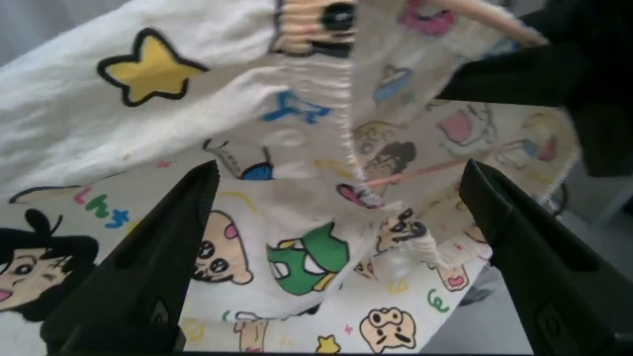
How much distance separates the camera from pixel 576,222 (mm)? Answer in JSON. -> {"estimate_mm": 1401}
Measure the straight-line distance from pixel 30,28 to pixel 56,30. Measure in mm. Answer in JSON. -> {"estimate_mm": 50}
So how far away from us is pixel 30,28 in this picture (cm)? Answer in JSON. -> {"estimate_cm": 71.5}
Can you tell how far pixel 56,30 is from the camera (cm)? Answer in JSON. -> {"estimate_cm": 72.8}
